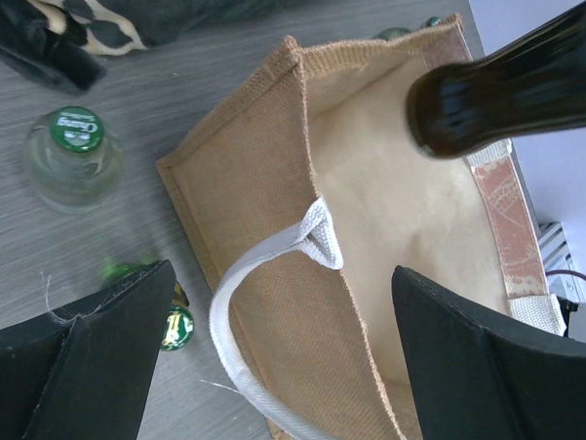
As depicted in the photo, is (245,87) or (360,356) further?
(360,356)

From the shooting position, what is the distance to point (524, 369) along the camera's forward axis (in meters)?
0.068

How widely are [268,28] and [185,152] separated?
0.229 meters

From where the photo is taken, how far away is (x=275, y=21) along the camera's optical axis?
48.3 cm

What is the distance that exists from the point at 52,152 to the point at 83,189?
39mm

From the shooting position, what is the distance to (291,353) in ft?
1.090

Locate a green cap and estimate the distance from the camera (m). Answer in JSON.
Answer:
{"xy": [77, 129], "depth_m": 0.209}

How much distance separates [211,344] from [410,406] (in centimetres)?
21.0

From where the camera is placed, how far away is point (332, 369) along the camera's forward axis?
0.985ft

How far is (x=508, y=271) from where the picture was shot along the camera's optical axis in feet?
1.033

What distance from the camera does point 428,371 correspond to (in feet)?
0.367

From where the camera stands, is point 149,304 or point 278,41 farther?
point 278,41

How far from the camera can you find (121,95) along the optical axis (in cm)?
38.2

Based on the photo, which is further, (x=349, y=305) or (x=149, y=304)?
(x=349, y=305)

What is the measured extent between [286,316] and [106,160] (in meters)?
0.179

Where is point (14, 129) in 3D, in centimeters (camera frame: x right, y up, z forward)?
(-24.7, 8.0, 33.3)

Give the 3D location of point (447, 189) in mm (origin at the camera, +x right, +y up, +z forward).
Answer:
(128, 25, 320)

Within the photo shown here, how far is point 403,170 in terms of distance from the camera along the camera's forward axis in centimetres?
33.2
